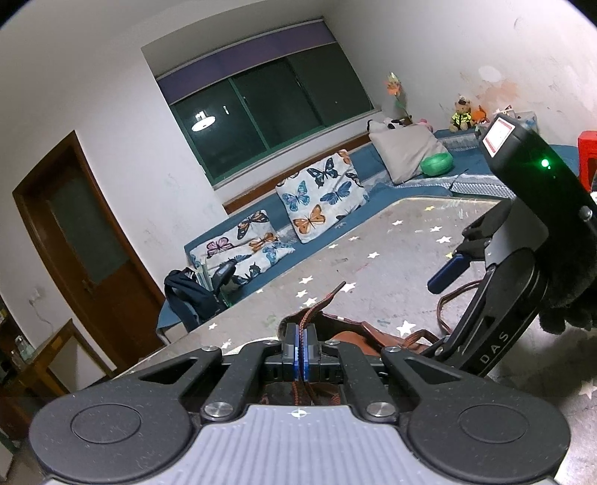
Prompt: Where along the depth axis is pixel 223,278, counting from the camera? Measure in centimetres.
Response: Relative to the camera, pixel 223,278 sits at a depth of 138 centimetres.

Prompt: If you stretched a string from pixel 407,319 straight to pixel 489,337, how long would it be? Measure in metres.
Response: distance from pixel 407,319 to pixel 489,337 is roughly 0.22 metres

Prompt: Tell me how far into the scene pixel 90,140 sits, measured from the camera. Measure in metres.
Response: The range from the camera to pixel 90,140 is 1.59 metres.

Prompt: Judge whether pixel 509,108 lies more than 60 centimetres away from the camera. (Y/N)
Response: Y.

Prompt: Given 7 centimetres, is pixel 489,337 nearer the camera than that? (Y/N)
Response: N.

